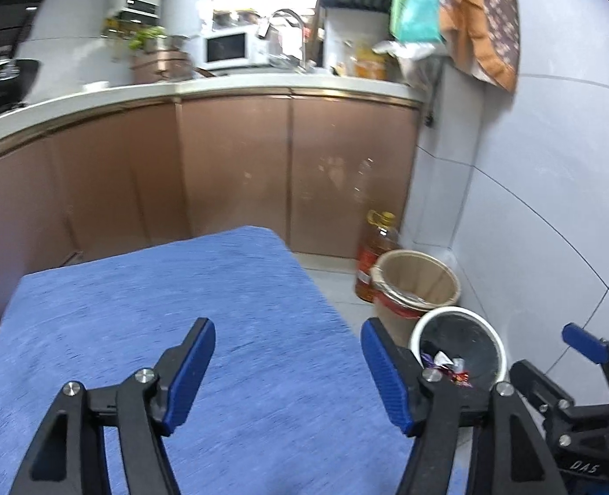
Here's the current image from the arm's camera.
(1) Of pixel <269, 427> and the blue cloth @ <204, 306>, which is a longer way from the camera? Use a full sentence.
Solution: Between the blue cloth @ <204, 306> and pixel <269, 427>, the one that lies farther from the camera is the blue cloth @ <204, 306>.
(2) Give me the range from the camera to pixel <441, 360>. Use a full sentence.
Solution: The camera is separated from pixel <441, 360> by 61.2 cm.
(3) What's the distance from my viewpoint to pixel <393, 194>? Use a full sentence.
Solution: Looking through the camera, pixel <393, 194> is about 97.2 cm away.
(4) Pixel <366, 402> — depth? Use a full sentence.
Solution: The estimated depth of pixel <366, 402> from the camera is 24.8 cm.
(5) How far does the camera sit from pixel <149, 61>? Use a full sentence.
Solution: The distance between the lens and pixel <149, 61> is 94.6 cm.
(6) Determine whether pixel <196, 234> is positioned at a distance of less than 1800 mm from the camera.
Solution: yep
